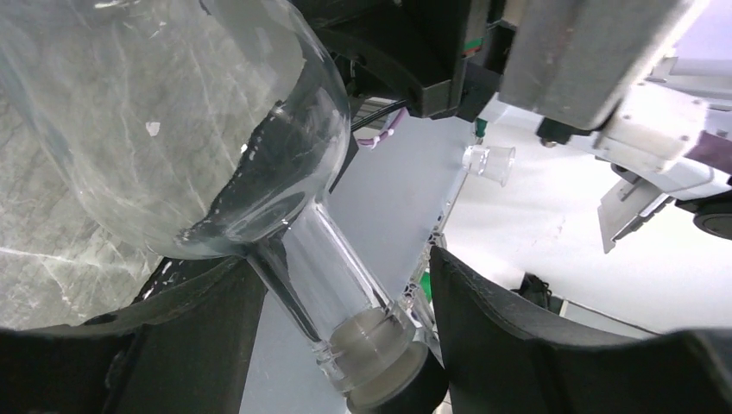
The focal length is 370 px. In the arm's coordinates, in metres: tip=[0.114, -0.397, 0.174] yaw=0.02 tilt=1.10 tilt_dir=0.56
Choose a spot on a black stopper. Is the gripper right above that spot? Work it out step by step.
Black stopper: pixel (401, 392)
Where the gripper would land: (130, 181)
Offset right in the image ≈ -0.039 m, after correcting for the viewing angle (in raw pixels, the point is right of the landing spot)
Offset up in the image ≈ -0.012 m
Image right, in the arm's axes = (cos(yaw), sin(yaw)) = (cos(0.02), sin(0.02)) = (1.000, 0.020)
Image up, in the arm's axes = (-sin(yaw), cos(yaw)) = (-0.020, 1.000)
Move = offset right × image right + offset up × image up = -0.039 × (1.000, 0.020) + (-0.012) × (-0.020, 1.000) = (-0.039, -0.013) m
Goal = tip + move = (0.114, -0.397) + (-0.039, -0.013) = (0.075, -0.410) m
Distance to move = √((-0.039)² + (-0.013)²) = 0.041 m
Lined up (within 0.02 m)? 0.041 ≥ 0.02, so no
